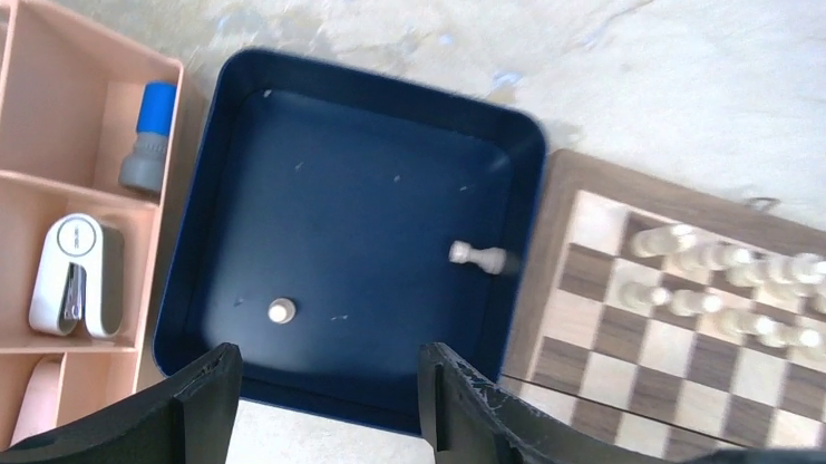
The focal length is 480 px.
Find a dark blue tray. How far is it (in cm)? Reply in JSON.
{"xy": [361, 167], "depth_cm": 31.0}
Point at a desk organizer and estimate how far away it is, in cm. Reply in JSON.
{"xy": [17, 80], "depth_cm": 22.2}
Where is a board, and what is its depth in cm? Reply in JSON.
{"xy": [699, 390], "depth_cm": 29.1}
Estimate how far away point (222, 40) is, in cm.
31.1
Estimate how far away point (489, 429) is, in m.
0.08
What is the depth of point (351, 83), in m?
0.28
